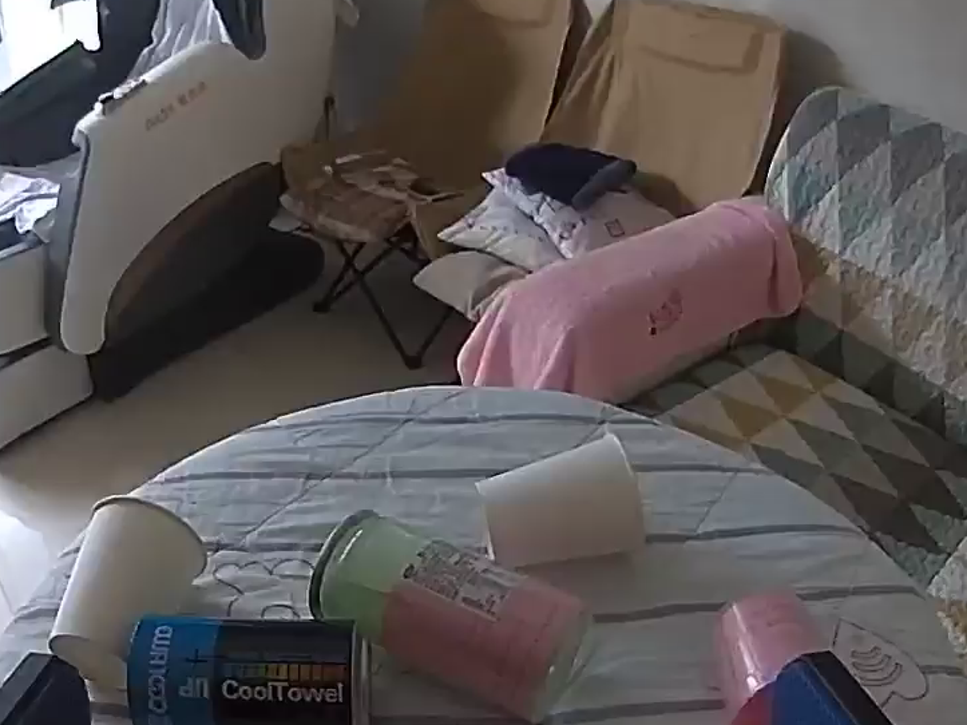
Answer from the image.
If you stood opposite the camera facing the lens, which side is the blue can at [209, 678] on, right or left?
right

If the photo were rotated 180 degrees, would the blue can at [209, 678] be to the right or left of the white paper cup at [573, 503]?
right

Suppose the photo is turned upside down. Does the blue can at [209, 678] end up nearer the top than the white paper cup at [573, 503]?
yes

